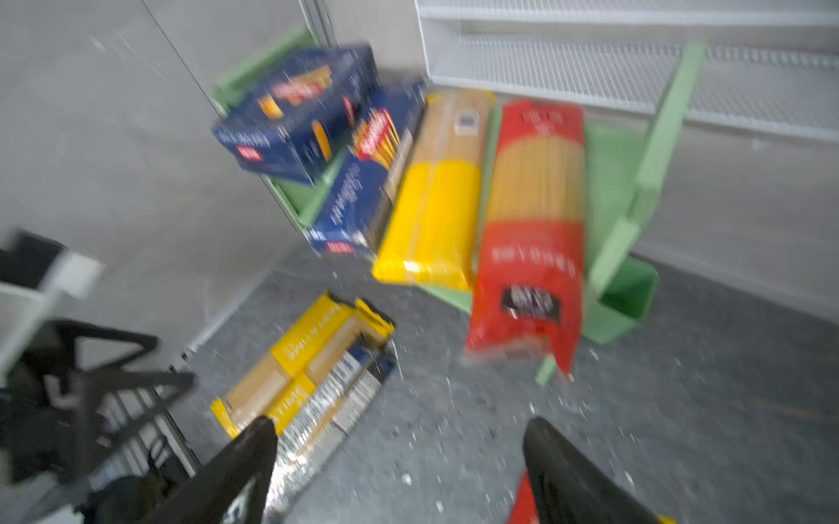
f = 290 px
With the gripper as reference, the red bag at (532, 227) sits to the right.
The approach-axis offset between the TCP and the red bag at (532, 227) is 155 millimeters.
